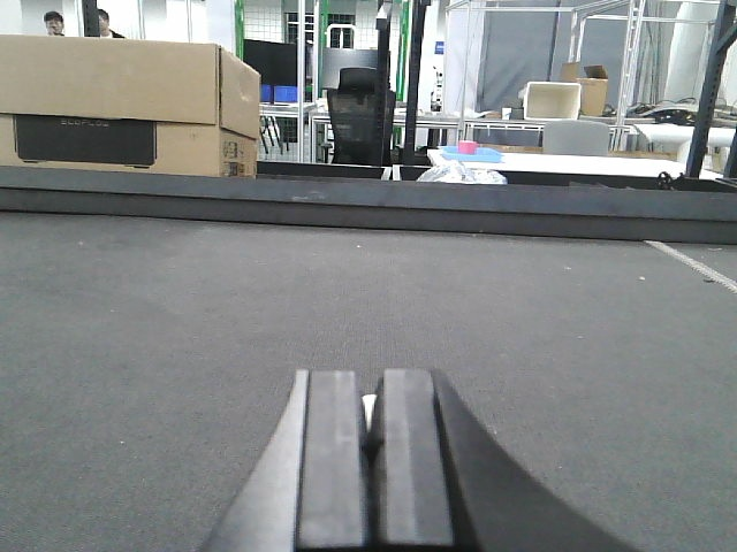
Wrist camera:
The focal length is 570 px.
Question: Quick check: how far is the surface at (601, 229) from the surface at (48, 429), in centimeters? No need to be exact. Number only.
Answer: 90

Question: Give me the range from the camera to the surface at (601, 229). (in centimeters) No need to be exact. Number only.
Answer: 102

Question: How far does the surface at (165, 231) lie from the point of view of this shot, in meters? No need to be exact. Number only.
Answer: 0.92

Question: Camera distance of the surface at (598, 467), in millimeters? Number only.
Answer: 395

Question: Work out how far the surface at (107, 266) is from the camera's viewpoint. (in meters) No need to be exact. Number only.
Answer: 0.75

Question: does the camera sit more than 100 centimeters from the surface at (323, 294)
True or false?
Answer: False.

